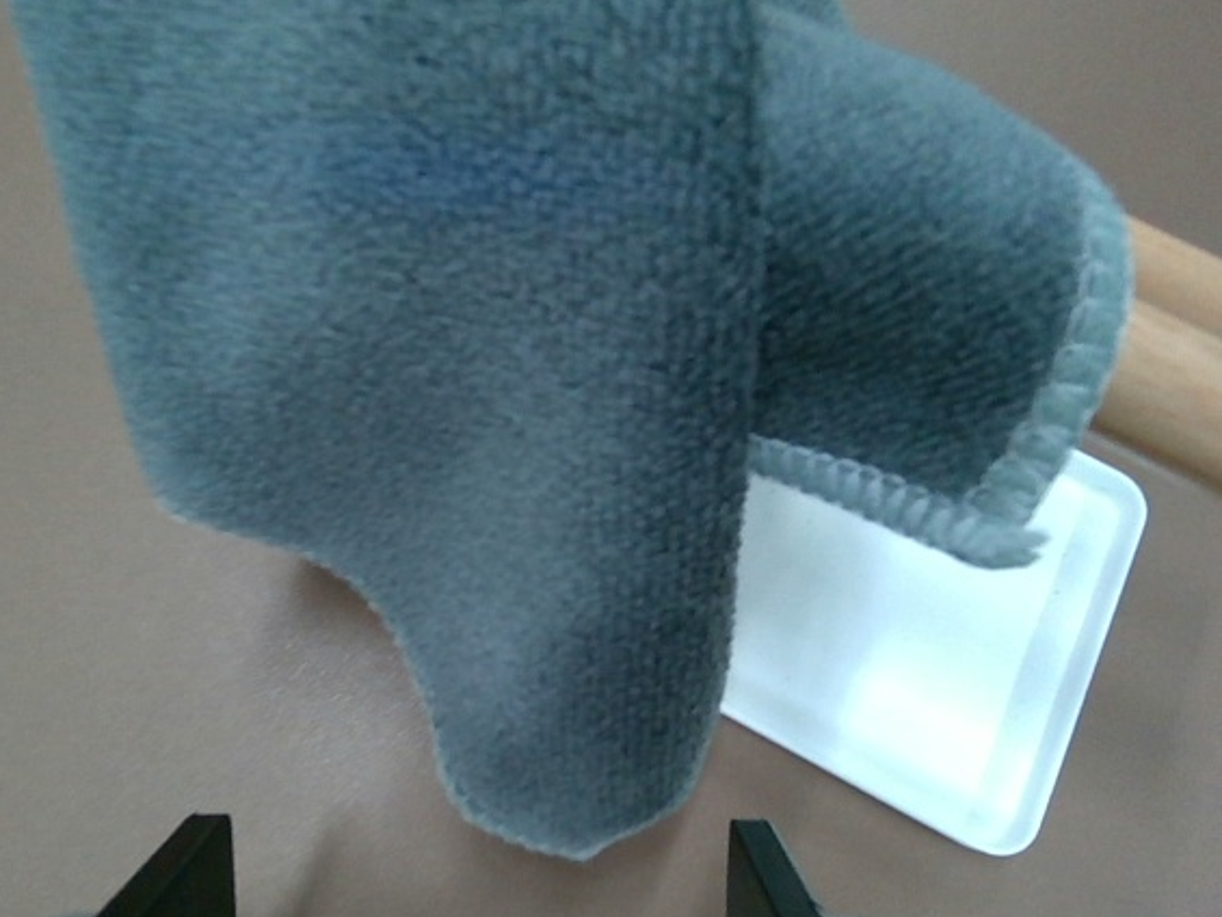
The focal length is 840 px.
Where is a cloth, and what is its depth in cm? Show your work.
Location: (466, 399)
Endpoints: (130, 424), (1088, 424)
Apparent span = 1088 - 130 = 958 px
Physical span ≈ 12.8 cm
Depth = focal length * physical span / apparent span = 840 * 12.8 / 958 = 11.2 cm
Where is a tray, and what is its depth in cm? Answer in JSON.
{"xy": [941, 682], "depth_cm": 20.6}
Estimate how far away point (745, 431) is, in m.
0.094
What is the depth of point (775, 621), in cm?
21.0
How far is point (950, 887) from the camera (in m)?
0.195
